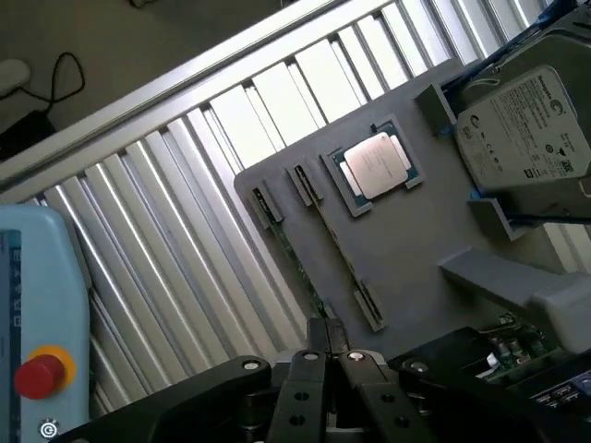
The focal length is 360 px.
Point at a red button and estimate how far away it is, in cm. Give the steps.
Location: (40, 376)
Edge pixels: (26, 363), (54, 391)
Size in the image = √((54 − 26)² + (391 − 363)²) = 40 px
Real size ≈ 2.8 cm
Depth = focal length × real size ÷ size in the image = 360 × 2.8 ÷ 40 = 25.2 cm
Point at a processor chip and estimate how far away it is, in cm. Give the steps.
Location: (374, 161)
Edge pixels: (353, 177), (403, 152)
Size in the image = √((403 − 353)² + (177 − 152)²) = 56 px
Real size ≈ 4.3 cm
Depth = focal length × real size ÷ size in the image = 360 × 4.3 ÷ 56 = 27.6 cm
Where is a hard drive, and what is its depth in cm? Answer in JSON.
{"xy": [522, 111], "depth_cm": 19.9}
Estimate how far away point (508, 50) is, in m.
0.191
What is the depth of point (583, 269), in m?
0.303
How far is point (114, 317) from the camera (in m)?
0.313
